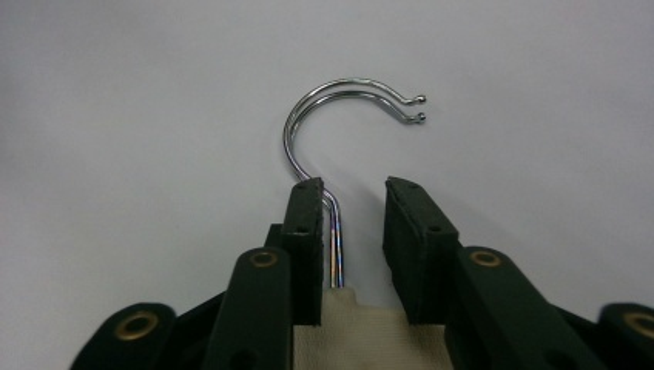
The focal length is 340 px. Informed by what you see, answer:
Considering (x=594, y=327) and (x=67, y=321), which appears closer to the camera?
(x=594, y=327)

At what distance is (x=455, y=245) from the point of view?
2.73 inches

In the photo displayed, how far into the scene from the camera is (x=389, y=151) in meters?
0.123

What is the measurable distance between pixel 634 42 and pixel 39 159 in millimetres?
244

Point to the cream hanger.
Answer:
(363, 330)

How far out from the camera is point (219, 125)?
0.438ft

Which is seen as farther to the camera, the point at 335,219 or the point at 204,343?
the point at 335,219

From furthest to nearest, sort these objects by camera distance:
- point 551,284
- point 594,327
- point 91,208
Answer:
1. point 91,208
2. point 551,284
3. point 594,327

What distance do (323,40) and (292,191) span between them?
0.088m

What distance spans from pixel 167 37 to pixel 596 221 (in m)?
0.187

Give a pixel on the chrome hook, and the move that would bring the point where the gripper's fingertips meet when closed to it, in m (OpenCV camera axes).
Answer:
[327, 99], offset (-0.008, -0.041, 0.022)

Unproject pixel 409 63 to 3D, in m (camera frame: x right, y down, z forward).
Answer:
(0.035, -0.050, 0.139)

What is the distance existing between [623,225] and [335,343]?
0.100 metres

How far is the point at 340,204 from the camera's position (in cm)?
11.7

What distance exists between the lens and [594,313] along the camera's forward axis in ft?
0.320

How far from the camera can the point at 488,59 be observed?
137mm

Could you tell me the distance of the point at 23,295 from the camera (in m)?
0.112

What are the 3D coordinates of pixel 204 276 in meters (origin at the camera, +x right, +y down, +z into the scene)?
(-0.040, 0.030, 0.110)

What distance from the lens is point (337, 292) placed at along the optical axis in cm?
9.4
